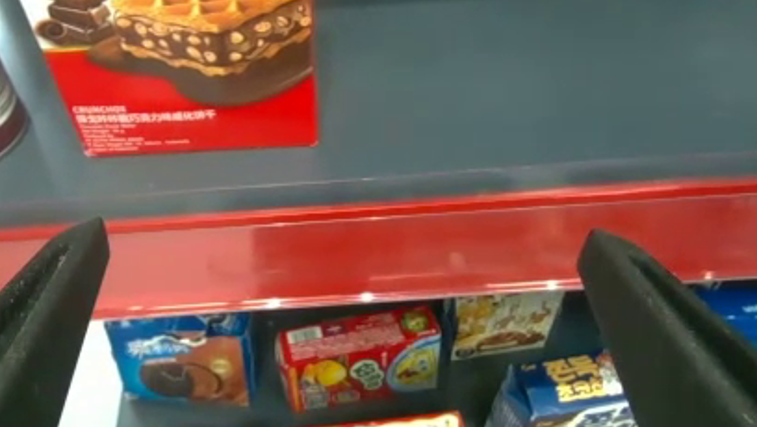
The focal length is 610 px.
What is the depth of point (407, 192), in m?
0.23
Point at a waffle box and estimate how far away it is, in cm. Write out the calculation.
Position in the image: (169, 19)
Edge pixels: (41, 47), (310, 39)
Span in the image = sqrt((310 - 41)^2 + (47 - 39)^2) = 269 px
True span: about 9.2 cm
Depth = focal length * true span / span in the image = 610 * 9.2 / 269 = 20.9 cm
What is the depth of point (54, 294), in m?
0.10
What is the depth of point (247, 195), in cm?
22.7
